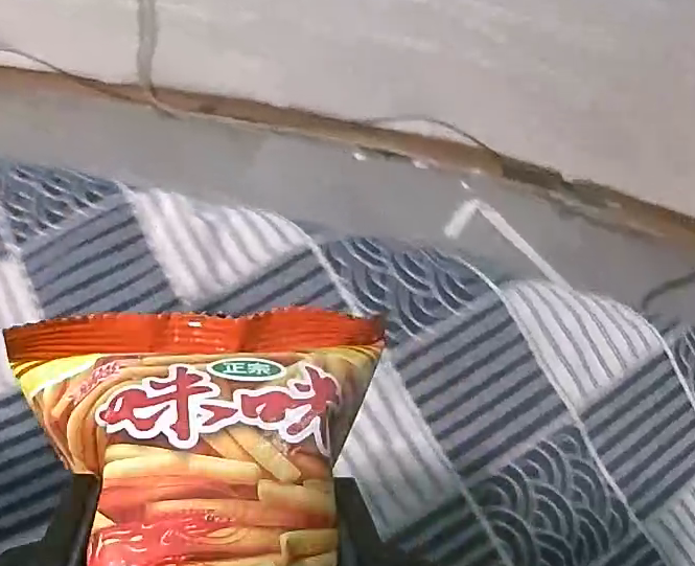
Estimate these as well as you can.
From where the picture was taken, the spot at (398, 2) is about 29in away.
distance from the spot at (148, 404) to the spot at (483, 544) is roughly 9in
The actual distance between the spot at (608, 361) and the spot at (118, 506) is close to 12in.
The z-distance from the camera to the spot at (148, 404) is 4in.
